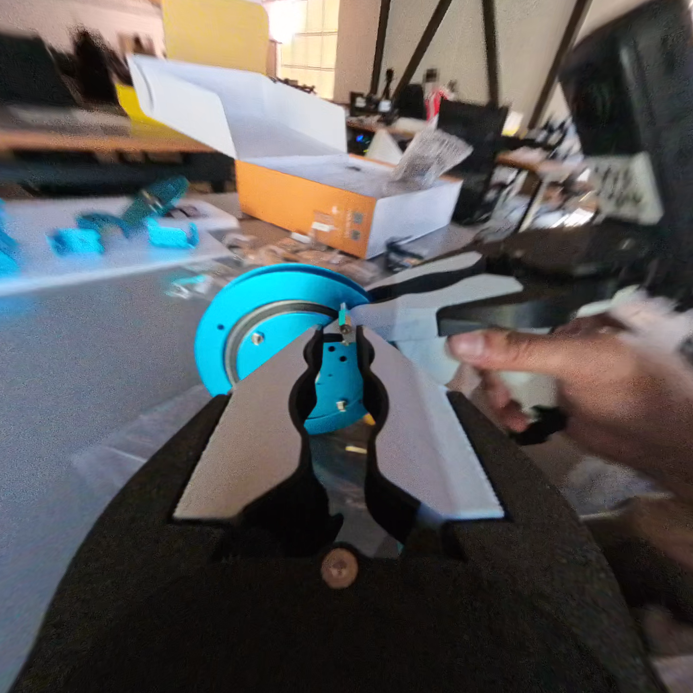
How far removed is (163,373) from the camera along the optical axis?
26.1 centimetres

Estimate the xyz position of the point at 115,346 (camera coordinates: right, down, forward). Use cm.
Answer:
(-19.9, 0.1, 27.8)

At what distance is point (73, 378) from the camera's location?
0.799ft

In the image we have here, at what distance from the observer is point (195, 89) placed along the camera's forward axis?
55.5 cm

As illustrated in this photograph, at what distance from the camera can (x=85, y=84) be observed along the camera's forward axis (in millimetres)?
4325

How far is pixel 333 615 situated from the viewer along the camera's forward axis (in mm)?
45

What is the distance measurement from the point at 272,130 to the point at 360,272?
0.560m

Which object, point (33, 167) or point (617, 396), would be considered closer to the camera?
point (617, 396)

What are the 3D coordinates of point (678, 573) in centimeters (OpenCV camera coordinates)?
(20.2, 13.9, 19.3)

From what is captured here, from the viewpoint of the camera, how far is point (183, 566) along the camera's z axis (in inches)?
2.10

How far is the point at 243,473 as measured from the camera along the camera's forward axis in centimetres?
7.0

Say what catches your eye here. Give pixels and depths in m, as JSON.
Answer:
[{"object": "small metal stud", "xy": [345, 327], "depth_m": 0.161}]

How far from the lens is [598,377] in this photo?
158 mm

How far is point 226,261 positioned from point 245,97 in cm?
64.9

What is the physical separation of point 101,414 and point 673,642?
378mm

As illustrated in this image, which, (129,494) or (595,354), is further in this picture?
(595,354)

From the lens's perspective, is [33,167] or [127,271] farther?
[33,167]

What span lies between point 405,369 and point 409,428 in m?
0.026
